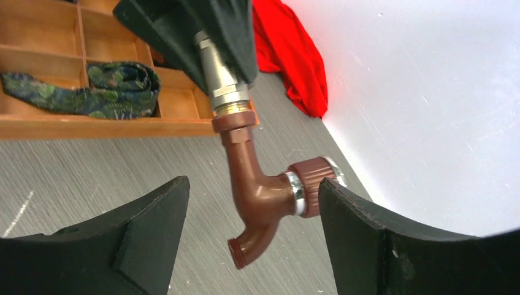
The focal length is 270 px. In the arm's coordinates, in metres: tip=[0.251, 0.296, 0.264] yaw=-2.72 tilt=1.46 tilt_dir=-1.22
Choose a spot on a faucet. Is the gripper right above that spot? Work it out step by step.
Faucet: at (260, 190)
Spot straight below the gripper: (248, 185)
Offset right in the image ≈ 0.008 m
Offset up in the image ≈ -0.002 m
Image right, in the arm's axes = (cos(yaw), sin(yaw)) = (cos(-2.72), sin(-2.72)) = (-0.912, -0.409)
Image up, in the arm's axes = (-sin(yaw), cos(yaw)) = (0.409, -0.912)
Move = offset right * image right + offset up * image up = 0.008 * (-0.912, -0.409) + (-0.002) * (0.409, -0.912) = (-0.008, -0.001) m
Target = tip + move = (0.251, 0.296) + (-0.008, -0.001) = (0.243, 0.295) m
Length of the move = sqrt((-0.008)^2 + (-0.001)^2) = 0.008 m
Lined up (within 0.02 m)? 0.008 < 0.02, so yes
